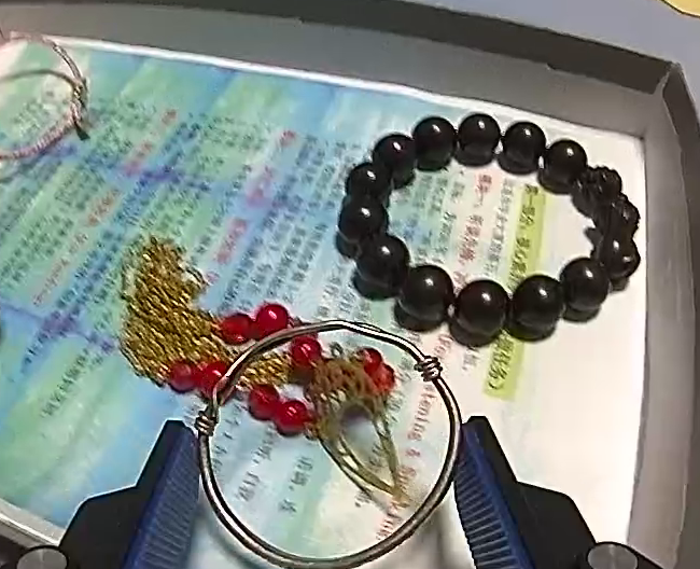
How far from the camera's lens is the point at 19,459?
0.15 m

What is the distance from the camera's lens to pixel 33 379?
0.527ft

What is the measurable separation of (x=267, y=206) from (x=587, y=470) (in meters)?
0.12

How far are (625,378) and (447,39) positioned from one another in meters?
0.13

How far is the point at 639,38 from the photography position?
0.26 metres

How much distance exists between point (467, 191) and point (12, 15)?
0.21 metres

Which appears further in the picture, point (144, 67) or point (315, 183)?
point (144, 67)

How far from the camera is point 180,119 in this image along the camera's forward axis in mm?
223

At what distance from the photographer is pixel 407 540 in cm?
13.9

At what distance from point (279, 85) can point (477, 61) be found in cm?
7.2

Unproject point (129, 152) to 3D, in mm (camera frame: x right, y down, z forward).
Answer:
(-74, -45, 213)

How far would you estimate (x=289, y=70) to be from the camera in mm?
237

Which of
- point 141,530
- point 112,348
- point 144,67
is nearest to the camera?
point 141,530

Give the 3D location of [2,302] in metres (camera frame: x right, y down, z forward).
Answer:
(-0.101, 0.005, 0.175)

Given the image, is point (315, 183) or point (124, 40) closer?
point (315, 183)

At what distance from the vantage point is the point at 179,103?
229mm

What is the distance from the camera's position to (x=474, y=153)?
20.6 cm

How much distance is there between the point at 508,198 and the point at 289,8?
103 millimetres

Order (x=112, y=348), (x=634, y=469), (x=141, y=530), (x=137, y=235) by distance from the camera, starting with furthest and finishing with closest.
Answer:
(x=137, y=235)
(x=112, y=348)
(x=634, y=469)
(x=141, y=530)

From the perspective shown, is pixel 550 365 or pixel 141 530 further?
pixel 550 365

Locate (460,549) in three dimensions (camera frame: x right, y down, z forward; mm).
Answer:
(25, 58, 136)

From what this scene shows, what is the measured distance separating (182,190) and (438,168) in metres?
0.08

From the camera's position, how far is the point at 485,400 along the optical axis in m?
0.16
